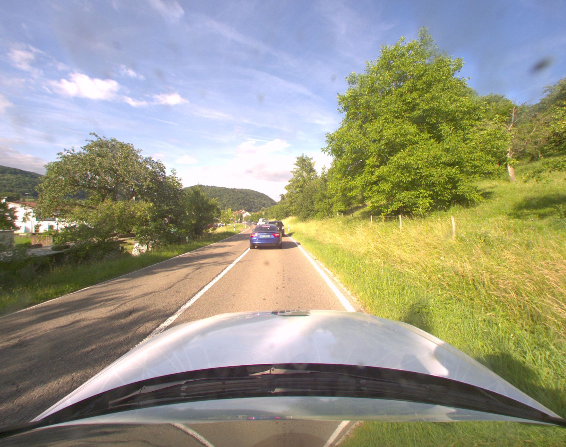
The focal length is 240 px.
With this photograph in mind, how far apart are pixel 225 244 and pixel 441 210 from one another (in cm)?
1362

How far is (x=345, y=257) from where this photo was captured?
8.51 m

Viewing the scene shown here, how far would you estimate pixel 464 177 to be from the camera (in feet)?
40.8

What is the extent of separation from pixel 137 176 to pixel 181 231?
7139 millimetres

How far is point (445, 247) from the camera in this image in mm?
7033

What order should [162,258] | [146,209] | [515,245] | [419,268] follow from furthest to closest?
[146,209] → [162,258] → [515,245] → [419,268]

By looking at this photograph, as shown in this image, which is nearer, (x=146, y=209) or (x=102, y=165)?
(x=146, y=209)

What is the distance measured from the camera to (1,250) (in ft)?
21.0

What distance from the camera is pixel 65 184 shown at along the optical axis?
12.2 meters

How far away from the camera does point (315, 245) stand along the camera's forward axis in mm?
12718

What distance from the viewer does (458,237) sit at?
753cm

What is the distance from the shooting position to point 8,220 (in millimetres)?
5961

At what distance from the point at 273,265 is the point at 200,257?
3892mm

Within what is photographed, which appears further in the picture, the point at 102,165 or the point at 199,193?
the point at 199,193

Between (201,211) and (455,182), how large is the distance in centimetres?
2040

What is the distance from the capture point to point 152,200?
1479 centimetres

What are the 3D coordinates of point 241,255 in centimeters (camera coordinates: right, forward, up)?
(-185, 1068, -144)

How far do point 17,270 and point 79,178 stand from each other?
7.33m

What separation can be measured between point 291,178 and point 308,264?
40.6 metres

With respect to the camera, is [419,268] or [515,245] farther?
[515,245]

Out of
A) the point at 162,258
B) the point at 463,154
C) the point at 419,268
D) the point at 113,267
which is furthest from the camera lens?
the point at 463,154

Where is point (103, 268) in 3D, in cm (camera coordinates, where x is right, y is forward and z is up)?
(-564, 755, -140)

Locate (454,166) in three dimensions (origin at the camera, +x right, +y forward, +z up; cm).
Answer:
(961, 1298, 317)
